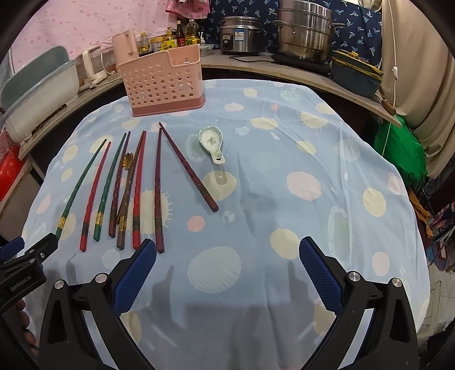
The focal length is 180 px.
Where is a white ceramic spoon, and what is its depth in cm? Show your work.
Pixel: (212, 142)
Edges: (201, 146), (222, 144)
Size in the image = √((222 − 201)² + (146 − 144)²) = 21 px
Physical size ≈ 3.1 cm
Distance = focal length × physical size / size in the image = 180 × 3.1 / 21 = 26.6 cm
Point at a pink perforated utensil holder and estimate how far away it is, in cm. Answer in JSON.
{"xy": [161, 79], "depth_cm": 29.9}
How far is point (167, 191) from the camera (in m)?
0.212
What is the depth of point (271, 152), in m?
0.248
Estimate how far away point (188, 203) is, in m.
0.200
